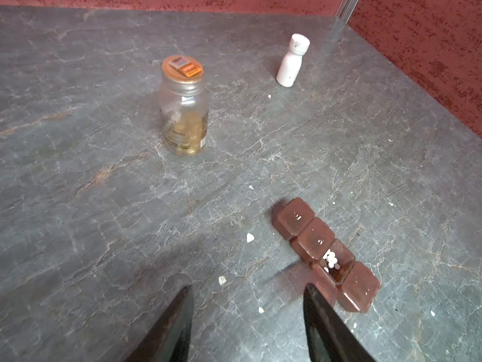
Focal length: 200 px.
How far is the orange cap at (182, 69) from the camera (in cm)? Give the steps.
Real span ≈ 3.8 cm
Opposite edges: (161, 64), (203, 74)
Apparent span = √((203 - 161)² + (74 - 64)²) = 43 px
Depth = focal length × real span / apparent span = 200 × 3.8 / 43 = 17.7 cm
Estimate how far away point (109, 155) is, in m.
0.231
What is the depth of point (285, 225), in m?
0.213
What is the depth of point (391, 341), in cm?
19.9
